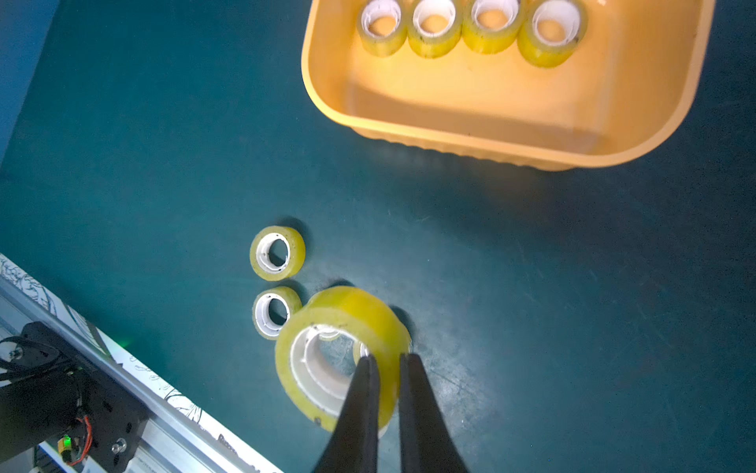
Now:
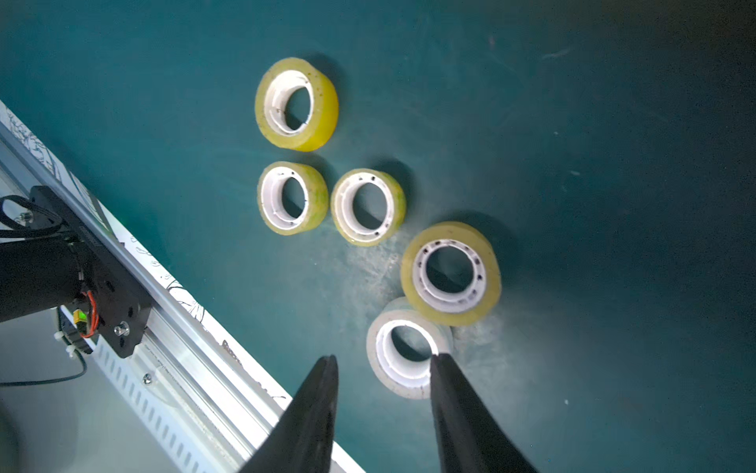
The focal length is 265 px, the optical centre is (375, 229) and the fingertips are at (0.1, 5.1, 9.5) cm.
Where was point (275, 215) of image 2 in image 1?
[265, 326]
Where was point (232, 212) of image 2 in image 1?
[229, 326]
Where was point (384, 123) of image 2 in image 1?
[336, 259]
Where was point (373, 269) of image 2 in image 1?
[336, 353]
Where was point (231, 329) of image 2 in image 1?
[227, 423]
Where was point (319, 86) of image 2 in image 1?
[293, 243]
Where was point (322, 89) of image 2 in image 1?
[295, 244]
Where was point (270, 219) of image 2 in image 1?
[262, 329]
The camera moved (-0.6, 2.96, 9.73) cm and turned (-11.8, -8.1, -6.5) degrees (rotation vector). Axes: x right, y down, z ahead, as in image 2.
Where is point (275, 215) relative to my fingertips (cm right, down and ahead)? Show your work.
Match in image 1: (265, 326)
Lens distortion: small, but non-square pixels can throw off triangulation
Depth ≈ 16.9 cm
Right of the camera = (x - centre x) · depth / focal length = (275 - 375) · 16.9 / 265 = -6.4 cm
Down from the camera = (y - centre y) · depth / focal length = (215 - 229) · 16.9 / 265 = -0.9 cm
Offset = (right, down, depth) - fingertips = (-6.4, -0.9, 16.9) - (0.1, 5.1, 9.5) = (-6.5, -6.0, 7.4) cm
Between the fingers? no
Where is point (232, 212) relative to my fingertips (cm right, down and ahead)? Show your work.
Match in image 1: (229, 326)
Lens distortion: small
With the camera's turn undone = (229, 326) rotated by (11.8, 8.1, 6.5) degrees = (274, 251)
Shift in x = 274 - 232 = 42 px
Pixels from centre = 274 - 375 = -101 px
Depth = (focal length · move right - pixels from centre · move ahead) / shift = (265 · (-0.6) - (-101) · 9.73) / 42 = (-159 - (-982.73)) / 42 = 823.73 / 42 = 19.6 cm
Right of the camera = (x - centre x) · depth / focal length = (232 - 375) · 19.6 / 265 = -10.6 cm
Down from the camera = (y - centre y) · depth / focal length = (212 - 229) · 19.6 / 265 = -1.3 cm
Offset = (right, down, depth) - fingertips = (-10.6, -1.3, 19.6) - (0.1, 5.1, 9.5) = (-10.7, -6.4, 10.1) cm
Between the fingers? no
